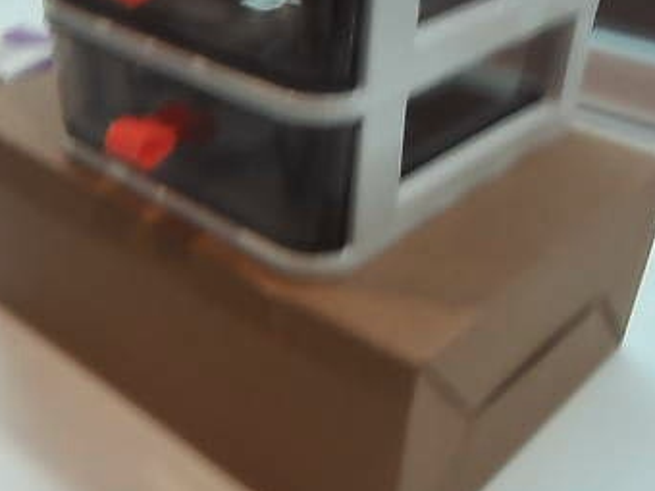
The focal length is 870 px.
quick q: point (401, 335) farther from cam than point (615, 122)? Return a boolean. False
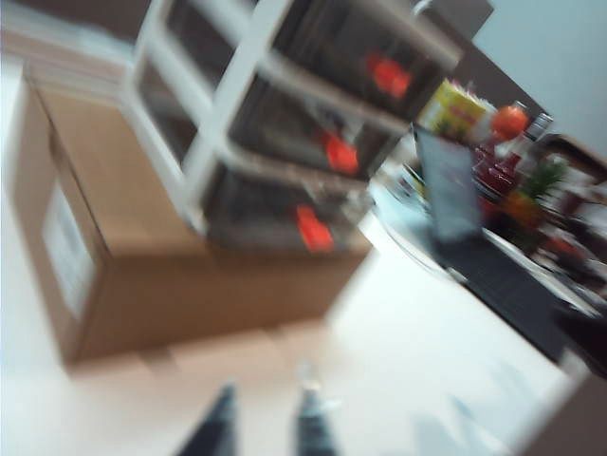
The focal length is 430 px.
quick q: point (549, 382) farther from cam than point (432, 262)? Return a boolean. False
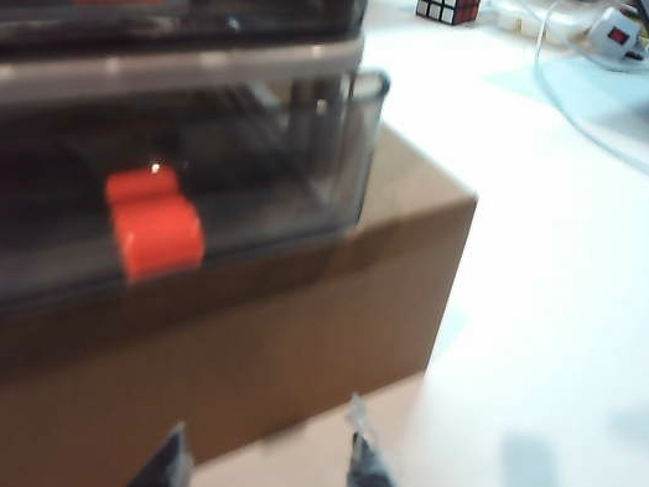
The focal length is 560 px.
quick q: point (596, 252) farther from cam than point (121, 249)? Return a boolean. True
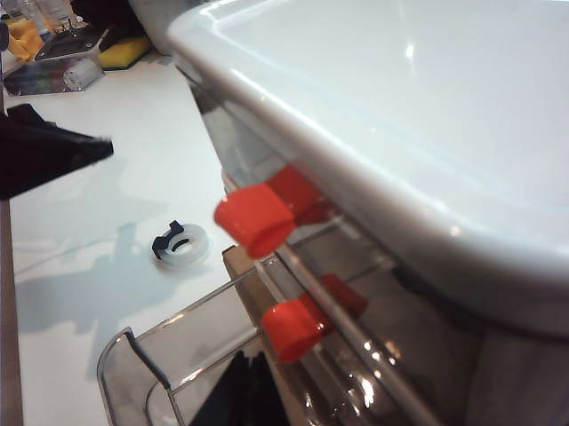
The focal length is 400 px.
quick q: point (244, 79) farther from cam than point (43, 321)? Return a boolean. False
